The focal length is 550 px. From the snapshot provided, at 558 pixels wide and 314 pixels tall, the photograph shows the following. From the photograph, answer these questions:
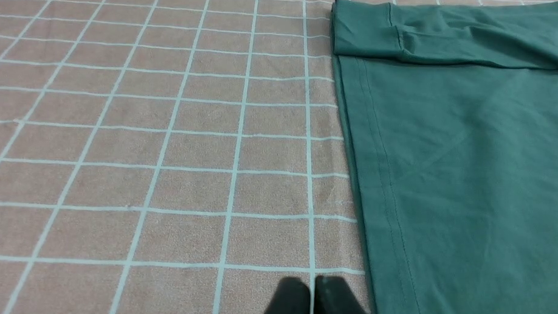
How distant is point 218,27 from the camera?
50.5cm

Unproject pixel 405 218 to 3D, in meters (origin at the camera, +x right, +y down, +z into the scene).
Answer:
(0.074, 0.036, 0.316)

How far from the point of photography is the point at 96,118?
1.254 ft

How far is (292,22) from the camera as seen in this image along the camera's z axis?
1.712 ft

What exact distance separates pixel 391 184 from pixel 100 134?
0.192 meters

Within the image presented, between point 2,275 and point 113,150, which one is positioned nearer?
point 2,275

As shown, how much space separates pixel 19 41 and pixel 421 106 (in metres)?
0.327

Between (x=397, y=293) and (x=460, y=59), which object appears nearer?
(x=397, y=293)

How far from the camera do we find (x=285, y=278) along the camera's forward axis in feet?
0.916

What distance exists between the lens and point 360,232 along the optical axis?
30.8 cm

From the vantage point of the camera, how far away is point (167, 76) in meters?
0.431

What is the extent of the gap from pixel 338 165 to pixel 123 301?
0.158 m

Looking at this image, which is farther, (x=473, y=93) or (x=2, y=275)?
(x=473, y=93)

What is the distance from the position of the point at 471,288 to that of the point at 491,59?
0.257 m

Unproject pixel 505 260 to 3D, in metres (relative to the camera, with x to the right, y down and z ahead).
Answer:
(0.124, 0.056, 0.294)

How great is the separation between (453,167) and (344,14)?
210 millimetres

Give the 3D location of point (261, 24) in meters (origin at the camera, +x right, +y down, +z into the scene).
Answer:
(-0.016, -0.122, 0.515)

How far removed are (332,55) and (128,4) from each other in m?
0.205

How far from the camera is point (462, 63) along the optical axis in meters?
0.469

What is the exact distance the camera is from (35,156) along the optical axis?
0.347 metres

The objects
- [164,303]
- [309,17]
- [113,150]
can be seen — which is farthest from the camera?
[309,17]

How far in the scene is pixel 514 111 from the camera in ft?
1.349

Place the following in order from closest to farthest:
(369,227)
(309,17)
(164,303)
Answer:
(164,303) < (369,227) < (309,17)
